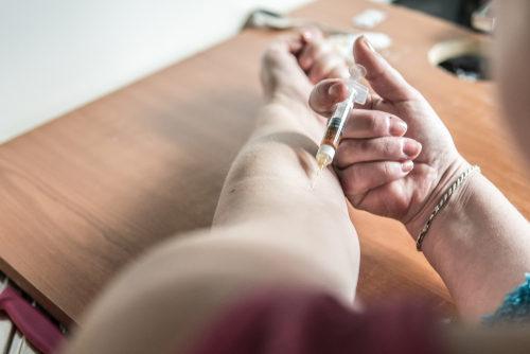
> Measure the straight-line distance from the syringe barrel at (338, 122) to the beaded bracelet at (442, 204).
0.085 metres.
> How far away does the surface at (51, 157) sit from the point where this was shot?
0.407 metres.
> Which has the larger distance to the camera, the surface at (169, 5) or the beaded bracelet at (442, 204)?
The surface at (169, 5).
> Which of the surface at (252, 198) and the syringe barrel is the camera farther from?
The syringe barrel.
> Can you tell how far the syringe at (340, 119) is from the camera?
0.347 metres.
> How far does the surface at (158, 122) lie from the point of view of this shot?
0.447 metres.
